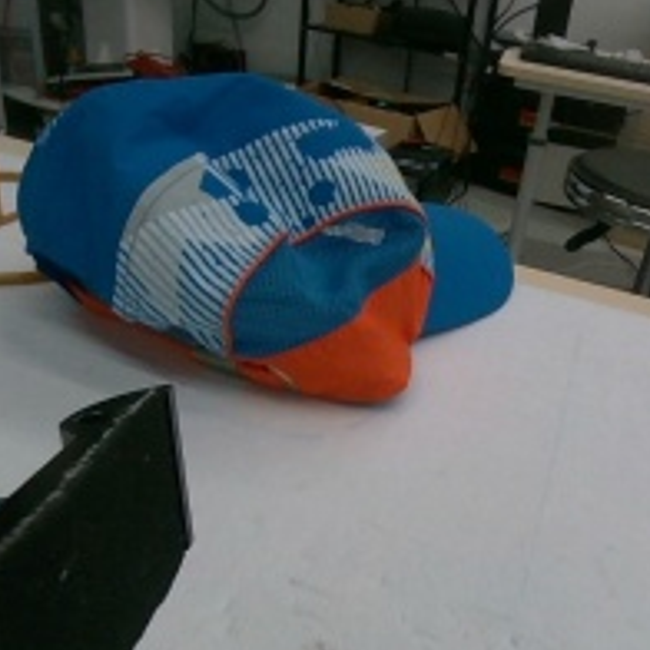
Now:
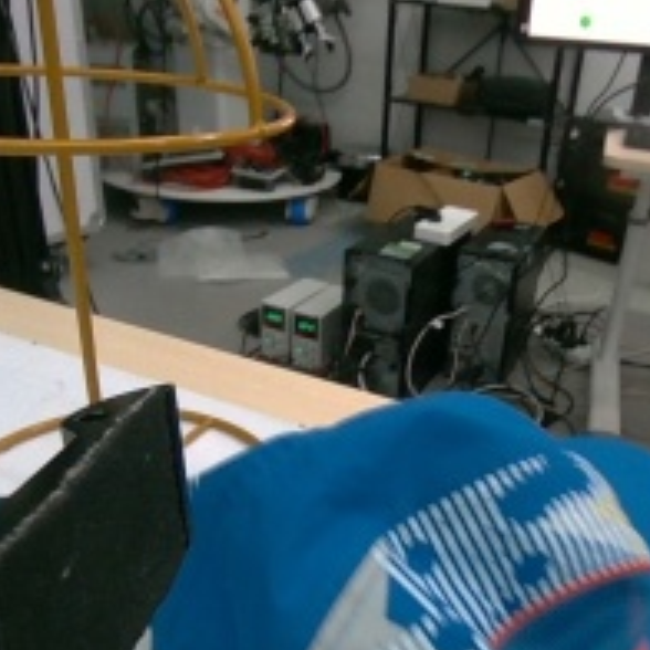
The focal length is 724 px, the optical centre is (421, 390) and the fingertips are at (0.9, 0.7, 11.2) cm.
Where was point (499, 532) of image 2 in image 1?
[297, 164]
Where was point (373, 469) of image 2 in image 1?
[199, 107]
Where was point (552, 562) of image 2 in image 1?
[337, 189]
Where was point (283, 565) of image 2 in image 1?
[123, 146]
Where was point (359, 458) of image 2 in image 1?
[188, 97]
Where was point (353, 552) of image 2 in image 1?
[180, 152]
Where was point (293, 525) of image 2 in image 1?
[132, 123]
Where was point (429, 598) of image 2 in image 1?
[237, 189]
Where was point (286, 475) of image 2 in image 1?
[129, 97]
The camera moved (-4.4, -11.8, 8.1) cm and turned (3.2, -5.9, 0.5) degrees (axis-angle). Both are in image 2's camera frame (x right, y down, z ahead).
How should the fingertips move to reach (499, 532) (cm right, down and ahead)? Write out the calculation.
In image 1: (297, 164)
Lens distortion: small
With the camera's turn undone = (297, 164) rotated by (-3.2, 5.9, -0.5) degrees = (372, 211)
Disparity in y = 211 − 532 = -321 px
Pixels from centre = 211 − 390 = -179 px
Depth = (focal length × move down − pixels from centre × move ahead) / disparity = (724 × (-11.8) − (-179) × 8.1) / (-321) = (-8543.2 − (-1449.9)) / (-321) = -7093.3 / (-321) = 22.1 cm
Right of the camera = (x − centre x) × depth / focal length = (499 − 421) × 22.1 / 724 = 2.4 cm
Down from the camera = (y − centre y) × depth / focal length = (532 − 390) × 22.1 / 724 = 4.3 cm
From the fingertips = (right, down, depth) − fingertips = (2.4, 4.3, 22.1) − (0.9, 0.7, 11.2) = (1.5, 3.6, 10.9) cm
Between the fingers? no
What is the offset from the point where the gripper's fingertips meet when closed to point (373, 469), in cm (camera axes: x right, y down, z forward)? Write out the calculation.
In image 1: (199, 107)
Lens distortion: small
With the camera's turn undone = (199, 107) rotated by (-3.2, 5.9, -0.5) degrees = (280, 161)
Disparity in y = 161 − 469 = -308 px
Pixels from centre = 161 − 390 = -229 px
Depth = (focal length × move down − pixels from centre × move ahead) / disparity = (724 × (-11.8) − (-229) × 8.1) / (-308) = (-8543.2 − (-1854.9)) / (-308) = -6688.3 / (-308) = 21.7 cm
Right of the camera = (x − centre x) × depth / focal length = (373 − 421) × 21.7 / 724 = -1.4 cm
Down from the camera = (y − centre y) × depth / focal length = (469 − 390) × 21.7 / 724 = 2.4 cm
From the fingertips = (right, down, depth) − fingertips = (-1.4, 2.4, 21.7) − (0.9, 0.7, 11.2) = (-2.3, 1.7, 10.5) cm
Between the fingers? no
